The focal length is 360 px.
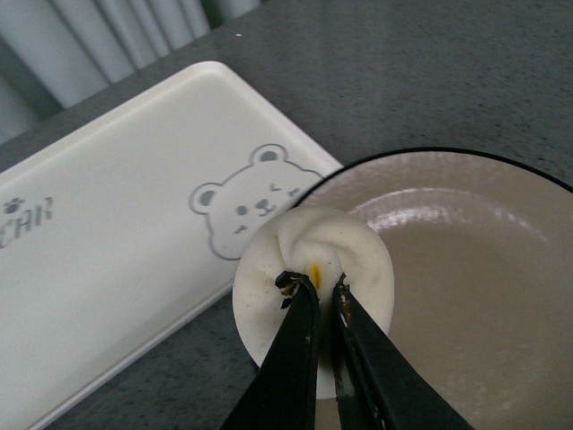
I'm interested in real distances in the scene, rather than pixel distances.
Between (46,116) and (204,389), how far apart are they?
387 millimetres

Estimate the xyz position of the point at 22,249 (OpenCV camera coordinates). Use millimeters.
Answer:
(-240, 31, 322)

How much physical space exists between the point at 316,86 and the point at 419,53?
4.62 inches

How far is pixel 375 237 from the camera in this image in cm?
11.5

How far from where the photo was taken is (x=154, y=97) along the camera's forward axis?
16.90 inches

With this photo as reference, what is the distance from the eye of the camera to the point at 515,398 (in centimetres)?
18.6

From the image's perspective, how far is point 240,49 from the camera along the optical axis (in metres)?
0.462

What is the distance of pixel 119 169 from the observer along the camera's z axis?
36.9 centimetres

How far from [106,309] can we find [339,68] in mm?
333

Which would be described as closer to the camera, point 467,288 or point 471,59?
point 467,288

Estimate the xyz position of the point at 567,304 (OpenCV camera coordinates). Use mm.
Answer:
(159, 51, 200)

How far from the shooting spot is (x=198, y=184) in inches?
13.49

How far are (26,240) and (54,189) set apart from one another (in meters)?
0.061

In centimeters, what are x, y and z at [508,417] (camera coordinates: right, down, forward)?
(11.5, 10.5, 18.2)

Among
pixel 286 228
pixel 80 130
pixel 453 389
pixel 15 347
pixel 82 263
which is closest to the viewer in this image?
pixel 286 228

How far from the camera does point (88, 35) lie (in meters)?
0.393

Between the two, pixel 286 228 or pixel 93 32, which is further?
pixel 93 32

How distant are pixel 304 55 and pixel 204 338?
337 millimetres

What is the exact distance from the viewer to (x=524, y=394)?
18.6cm

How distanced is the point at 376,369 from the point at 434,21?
0.460m

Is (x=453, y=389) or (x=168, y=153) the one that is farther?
(x=168, y=153)

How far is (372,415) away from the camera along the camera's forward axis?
0.060 metres

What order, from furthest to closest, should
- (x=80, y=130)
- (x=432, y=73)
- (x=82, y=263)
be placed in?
1. (x=80, y=130)
2. (x=432, y=73)
3. (x=82, y=263)
